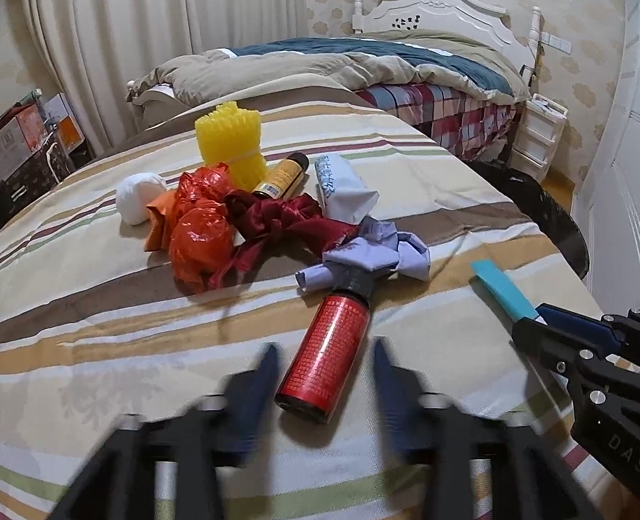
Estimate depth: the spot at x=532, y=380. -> It's roughly 10.6 centimetres from the lens.
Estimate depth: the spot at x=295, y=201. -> It's roughly 17.7 centimetres from the lens.
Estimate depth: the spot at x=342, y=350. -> It's roughly 10.7 centimetres from the lens.
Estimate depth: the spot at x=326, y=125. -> It's roughly 30.8 centimetres from the lens.
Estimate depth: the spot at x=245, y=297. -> It's roughly 15.0 centimetres from the lens.
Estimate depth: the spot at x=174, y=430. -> It's roughly 6.3 centimetres from the lens.
